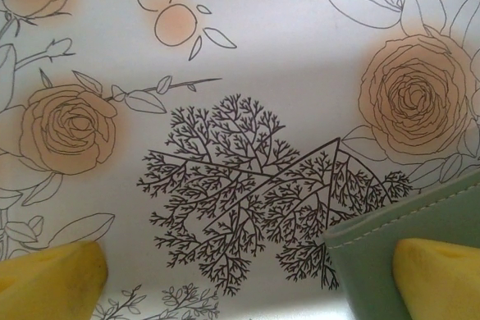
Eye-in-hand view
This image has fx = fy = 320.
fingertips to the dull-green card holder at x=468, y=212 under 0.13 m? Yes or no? yes
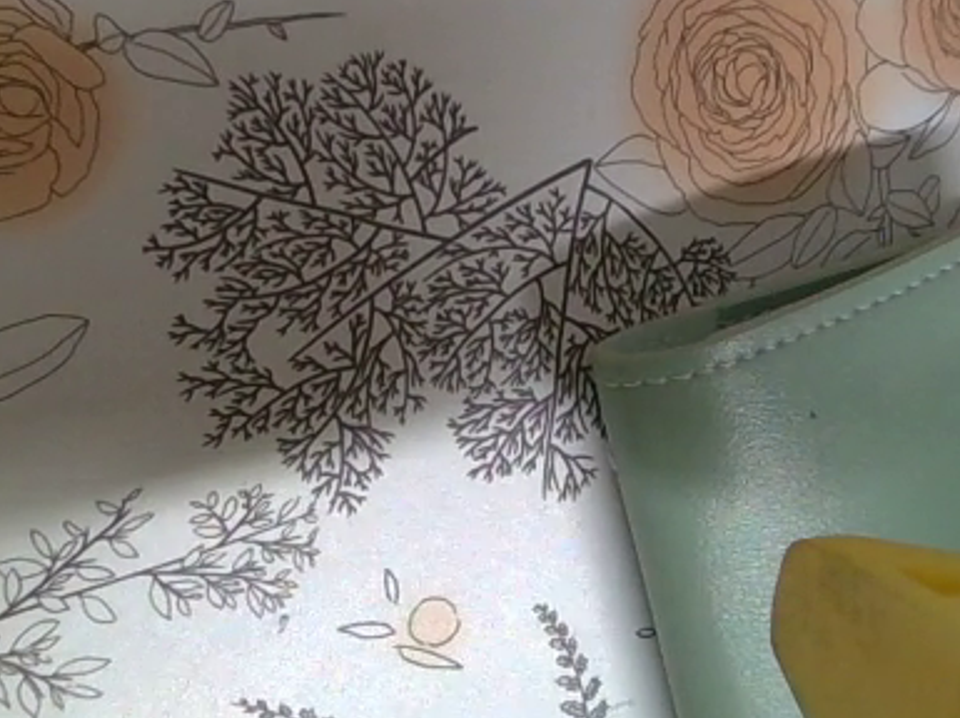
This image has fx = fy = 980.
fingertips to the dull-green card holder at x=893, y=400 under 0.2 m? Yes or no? yes
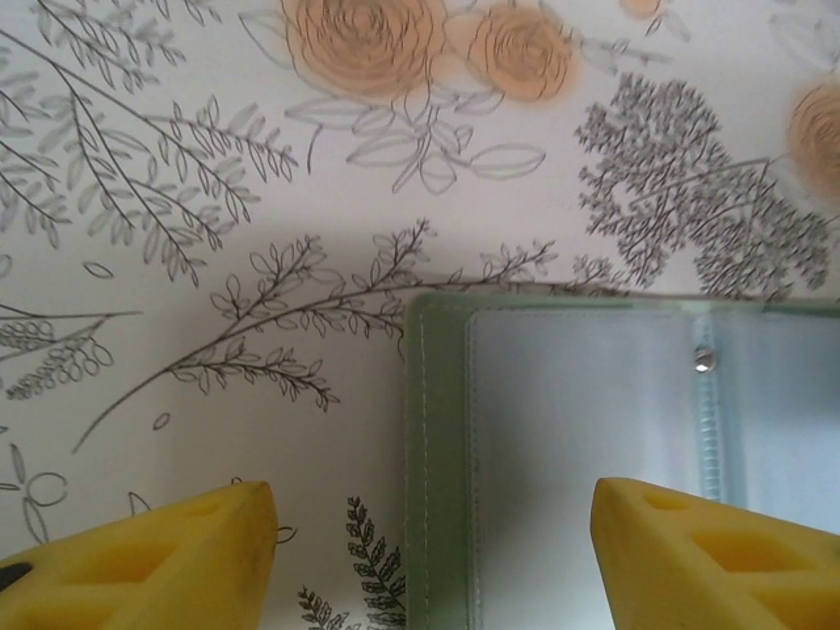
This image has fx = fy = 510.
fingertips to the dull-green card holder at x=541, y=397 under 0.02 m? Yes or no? no
